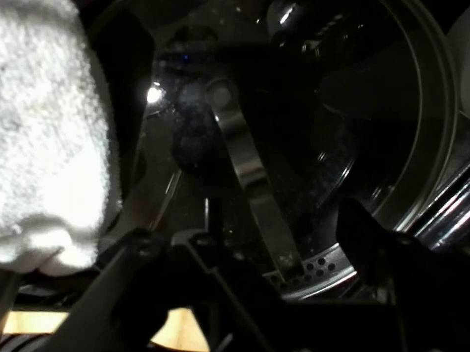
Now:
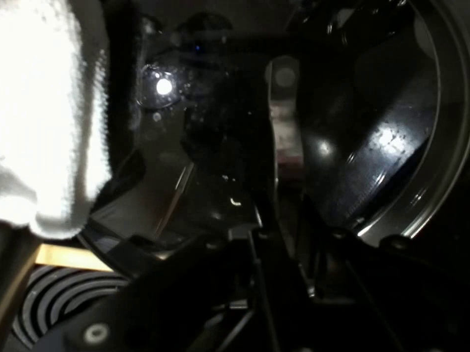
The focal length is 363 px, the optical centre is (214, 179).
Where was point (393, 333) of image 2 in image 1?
on the gripper
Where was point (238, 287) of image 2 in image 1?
on the gripper
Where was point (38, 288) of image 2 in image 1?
[9, 348]
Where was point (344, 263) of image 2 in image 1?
on the gripper
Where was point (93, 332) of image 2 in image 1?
on the gripper
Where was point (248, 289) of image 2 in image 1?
on the gripper
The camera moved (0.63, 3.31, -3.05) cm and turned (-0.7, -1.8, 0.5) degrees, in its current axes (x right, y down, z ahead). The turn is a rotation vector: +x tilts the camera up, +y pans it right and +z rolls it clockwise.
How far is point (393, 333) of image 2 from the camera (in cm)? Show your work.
Match in image 1: it moves with the camera, so can't triangulate
Depth ≈ 7.6 cm
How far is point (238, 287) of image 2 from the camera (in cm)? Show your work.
Match in image 1: it moves with the camera, so can't triangulate
Depth ≈ 12.4 cm
